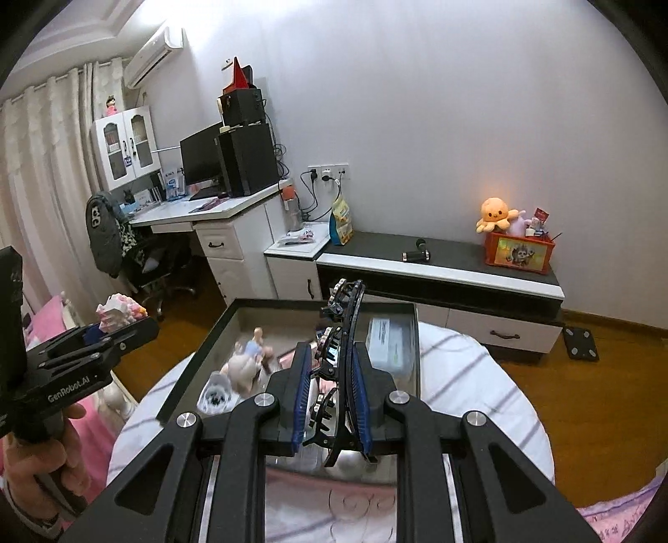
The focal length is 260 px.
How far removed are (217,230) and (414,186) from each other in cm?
99.9

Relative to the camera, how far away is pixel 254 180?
123.8 cm

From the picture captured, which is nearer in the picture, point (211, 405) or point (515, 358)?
point (211, 405)

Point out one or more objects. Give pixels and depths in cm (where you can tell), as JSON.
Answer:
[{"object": "shallow dark-rimmed tray", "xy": [201, 351], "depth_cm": 31.2}, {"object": "round striped cushion", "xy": [480, 376], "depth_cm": 27.3}, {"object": "clear flat packet", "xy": [393, 343]}, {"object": "black hair clip", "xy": [345, 334]}]

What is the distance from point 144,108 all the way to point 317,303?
262.2 centimetres

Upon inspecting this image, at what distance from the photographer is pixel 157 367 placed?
128.3cm

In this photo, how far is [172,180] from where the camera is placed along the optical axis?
1.846m

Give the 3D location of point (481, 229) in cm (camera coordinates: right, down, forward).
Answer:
(67.4, -25.4, 98.4)

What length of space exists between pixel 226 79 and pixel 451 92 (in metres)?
1.156

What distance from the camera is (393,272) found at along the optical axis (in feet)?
3.498

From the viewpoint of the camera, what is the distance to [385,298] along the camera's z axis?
115.5 cm

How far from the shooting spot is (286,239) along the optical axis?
4.556ft

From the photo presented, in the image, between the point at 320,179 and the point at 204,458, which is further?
the point at 320,179

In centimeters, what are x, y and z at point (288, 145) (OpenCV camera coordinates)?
(-23.8, -81.5, 132.6)

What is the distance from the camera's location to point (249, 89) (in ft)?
3.318

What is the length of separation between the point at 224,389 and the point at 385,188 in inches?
48.69

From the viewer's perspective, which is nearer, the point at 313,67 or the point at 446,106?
the point at 446,106

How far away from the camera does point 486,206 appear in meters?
0.951
